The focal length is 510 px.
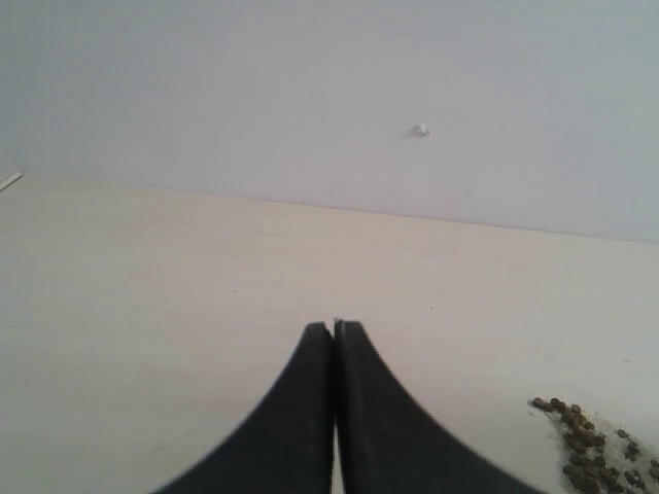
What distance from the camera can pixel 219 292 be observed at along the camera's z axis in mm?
517

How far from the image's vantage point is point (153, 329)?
455 millimetres

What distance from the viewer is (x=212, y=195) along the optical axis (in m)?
0.72

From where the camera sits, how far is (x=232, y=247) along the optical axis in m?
0.60

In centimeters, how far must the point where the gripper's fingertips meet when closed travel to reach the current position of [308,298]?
40.8

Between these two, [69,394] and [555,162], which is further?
[555,162]

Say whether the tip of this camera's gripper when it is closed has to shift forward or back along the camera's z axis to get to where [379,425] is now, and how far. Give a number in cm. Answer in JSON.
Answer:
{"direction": "back", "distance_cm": 4.5}

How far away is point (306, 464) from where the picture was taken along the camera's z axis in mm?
64

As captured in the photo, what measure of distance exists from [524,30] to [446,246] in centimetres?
27.5

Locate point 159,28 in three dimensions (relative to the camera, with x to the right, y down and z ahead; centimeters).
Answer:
(-19.8, -23.0, 59.9)

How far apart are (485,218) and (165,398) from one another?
0.51 metres

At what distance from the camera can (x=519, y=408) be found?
0.42 m

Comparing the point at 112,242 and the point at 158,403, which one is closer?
the point at 158,403

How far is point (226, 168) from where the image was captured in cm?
69.7

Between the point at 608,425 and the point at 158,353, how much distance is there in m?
0.37

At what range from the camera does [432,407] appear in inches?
16.15

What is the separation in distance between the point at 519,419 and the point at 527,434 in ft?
0.05

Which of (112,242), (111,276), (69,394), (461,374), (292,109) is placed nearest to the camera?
(69,394)

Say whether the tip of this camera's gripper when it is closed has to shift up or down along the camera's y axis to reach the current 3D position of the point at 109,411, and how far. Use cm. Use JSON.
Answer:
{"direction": "down", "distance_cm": 10.4}

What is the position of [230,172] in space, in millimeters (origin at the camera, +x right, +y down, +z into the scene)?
(-135, -72, 700)

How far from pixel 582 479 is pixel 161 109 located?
0.59 meters

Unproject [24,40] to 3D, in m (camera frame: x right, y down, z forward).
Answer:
(-0.361, -0.218, 0.608)

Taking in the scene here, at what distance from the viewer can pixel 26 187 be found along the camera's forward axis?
0.67 metres

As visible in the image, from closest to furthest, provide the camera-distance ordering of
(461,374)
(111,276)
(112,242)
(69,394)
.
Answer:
(69,394) < (461,374) < (111,276) < (112,242)

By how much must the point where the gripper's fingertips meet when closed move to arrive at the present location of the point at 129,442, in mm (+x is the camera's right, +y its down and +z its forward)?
(-137, 117, 230)

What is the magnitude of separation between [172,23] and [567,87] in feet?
1.59
